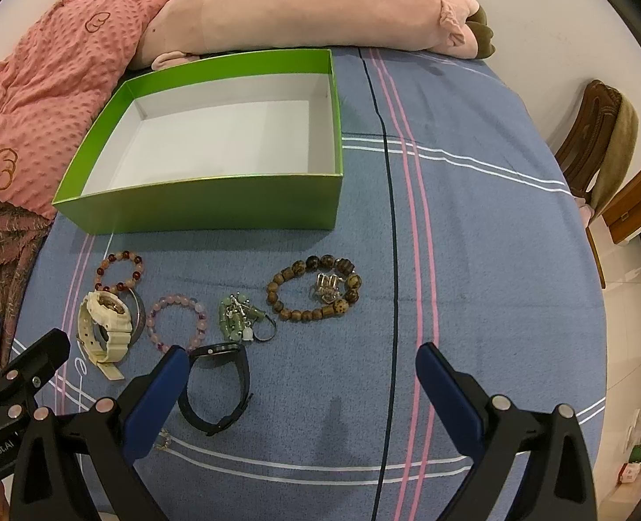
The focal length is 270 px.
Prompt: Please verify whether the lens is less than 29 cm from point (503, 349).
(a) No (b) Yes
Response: b

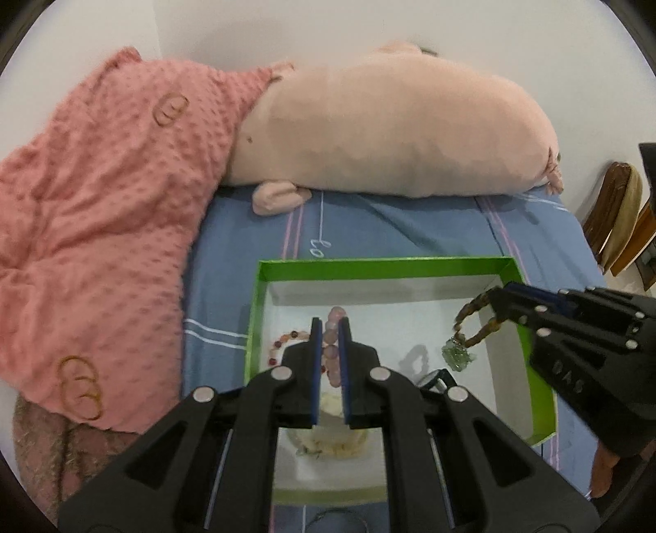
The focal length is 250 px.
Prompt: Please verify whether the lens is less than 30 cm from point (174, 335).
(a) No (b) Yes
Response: b

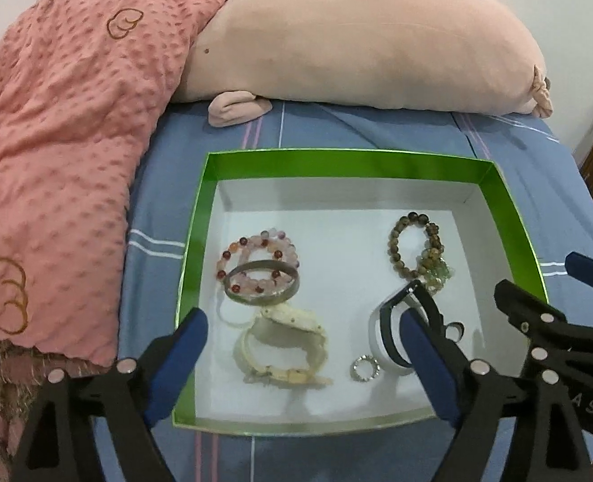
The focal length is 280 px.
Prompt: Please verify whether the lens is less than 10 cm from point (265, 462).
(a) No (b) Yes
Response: a

